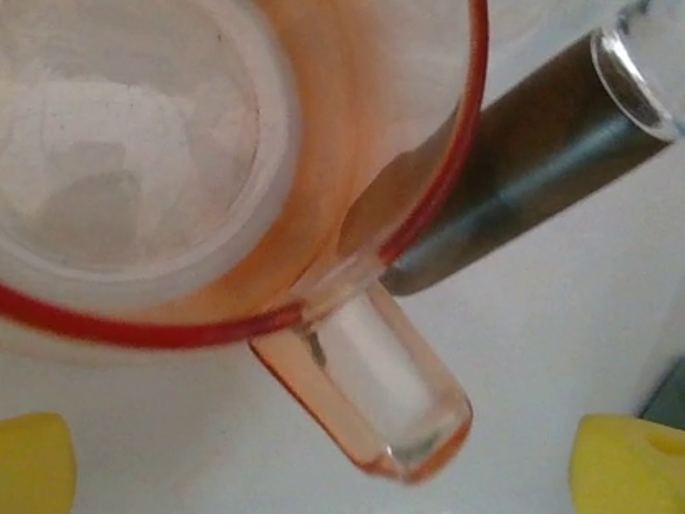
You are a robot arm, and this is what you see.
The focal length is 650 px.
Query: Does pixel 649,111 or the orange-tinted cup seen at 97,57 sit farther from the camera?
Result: orange-tinted cup seen at 97,57
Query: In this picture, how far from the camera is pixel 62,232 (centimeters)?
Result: 14
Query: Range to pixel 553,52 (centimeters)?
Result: 19
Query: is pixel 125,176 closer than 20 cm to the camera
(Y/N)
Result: Y
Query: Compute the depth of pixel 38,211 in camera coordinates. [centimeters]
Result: 14
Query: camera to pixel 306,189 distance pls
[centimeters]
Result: 16
